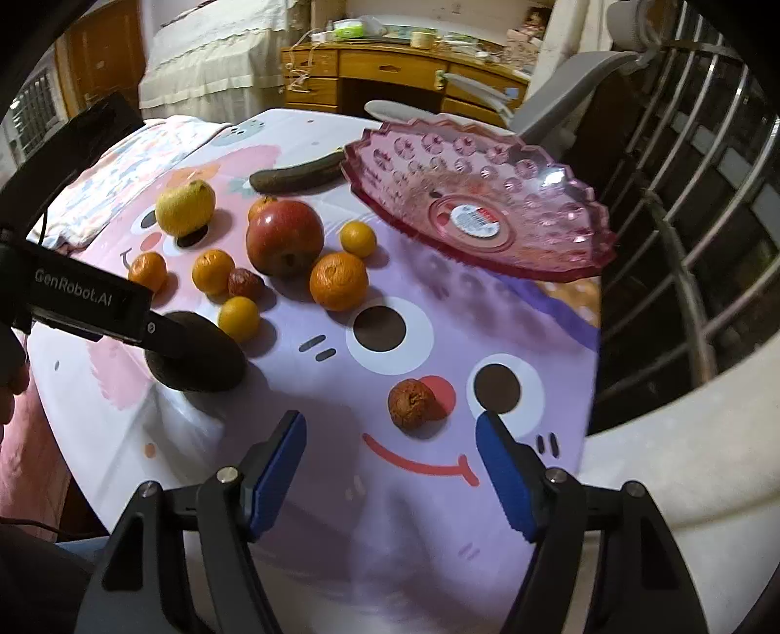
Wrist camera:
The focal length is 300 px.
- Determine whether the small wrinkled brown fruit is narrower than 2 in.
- yes
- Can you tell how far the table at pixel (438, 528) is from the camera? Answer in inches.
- 6.4 in
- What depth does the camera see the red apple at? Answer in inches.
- 7.9 in
